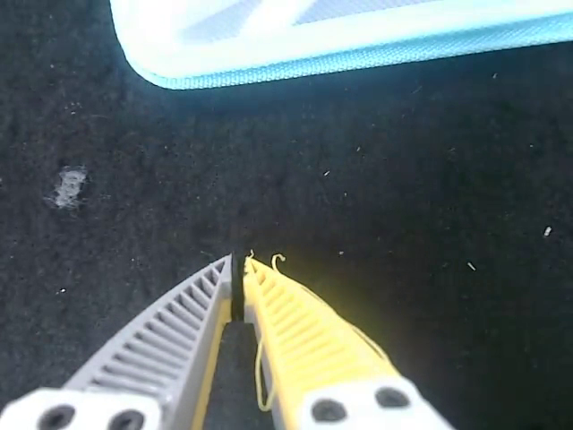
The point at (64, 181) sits 6.0 inches from the camera.
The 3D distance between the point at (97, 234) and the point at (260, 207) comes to 2.4 inches.
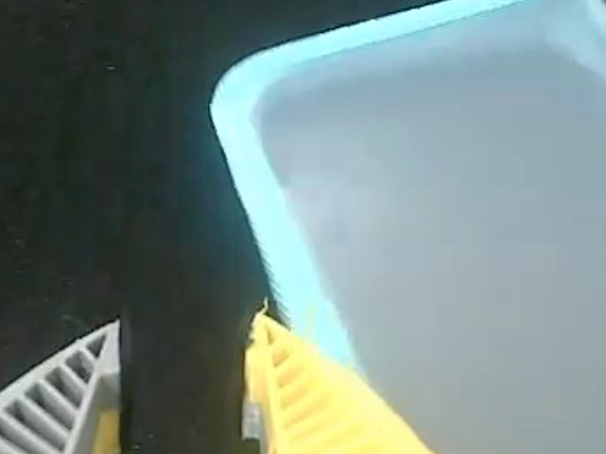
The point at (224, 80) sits 9.6 inches from the camera.
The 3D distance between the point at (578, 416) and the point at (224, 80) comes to 5.4 inches.
